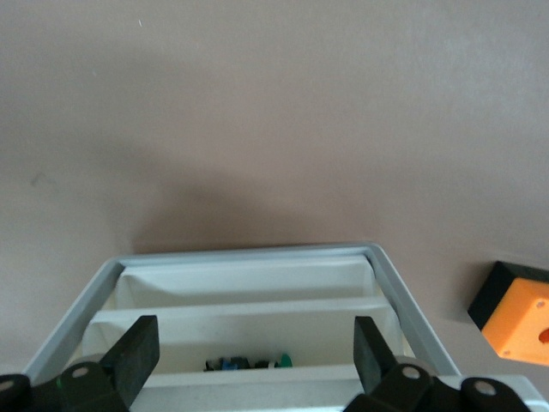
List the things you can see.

Compartmented tray, small dark and green items, orange and black object, black gripper fingers

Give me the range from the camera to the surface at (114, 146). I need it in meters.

Approx. 0.311 m.

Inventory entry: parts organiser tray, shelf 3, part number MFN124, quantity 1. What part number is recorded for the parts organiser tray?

The part number recorded is MFN124.

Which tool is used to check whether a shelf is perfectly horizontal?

A spirit level

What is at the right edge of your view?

An orange and black block-shaped object

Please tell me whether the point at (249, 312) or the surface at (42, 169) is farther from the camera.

The surface at (42, 169).

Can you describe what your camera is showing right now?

Two black gripper fingers are over a white compartmented tray with a grey rim, which holds a few small dark and green items, and an orange and black object sits to the right on a plain beige-grey surface.

